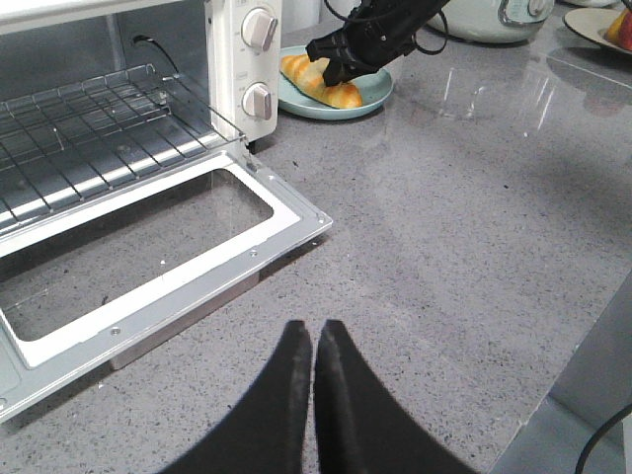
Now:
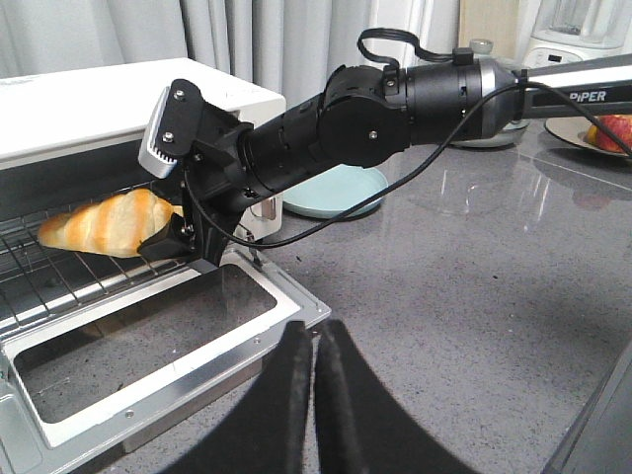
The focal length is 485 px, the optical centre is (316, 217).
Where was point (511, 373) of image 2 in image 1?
[520, 288]
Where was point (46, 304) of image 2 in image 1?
[13, 210]
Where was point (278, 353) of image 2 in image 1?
on the gripper
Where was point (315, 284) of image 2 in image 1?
[314, 192]
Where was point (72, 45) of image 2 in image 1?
out of view
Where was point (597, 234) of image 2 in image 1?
[614, 142]
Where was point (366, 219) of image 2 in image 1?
[368, 122]
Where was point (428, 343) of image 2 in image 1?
[434, 256]
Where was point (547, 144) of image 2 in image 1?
[563, 42]
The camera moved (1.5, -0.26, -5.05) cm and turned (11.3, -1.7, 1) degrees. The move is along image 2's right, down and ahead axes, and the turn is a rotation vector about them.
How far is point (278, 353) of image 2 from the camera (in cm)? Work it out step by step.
In image 1: it moves with the camera, so can't triangulate
Estimated depth ≈ 9.3 cm
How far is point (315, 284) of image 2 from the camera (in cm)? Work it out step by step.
In image 1: (314, 192)
Lens distortion: small
Without the rotation = (314, 192) rotated by (-11.3, 1.7, -1) degrees = (329, 288)
Shift in x = 329 − 315 = 14 px
Pixels from centre = 329 − 316 = 13 px
Depth = (focal length × move right − pixels from centre × move ahead) / shift = (485 × 1.5 − 13 × (-5.05)) / 14 = (727.5 − (-65.65)) / 14 = 793.15 / 14 = 56.7 cm
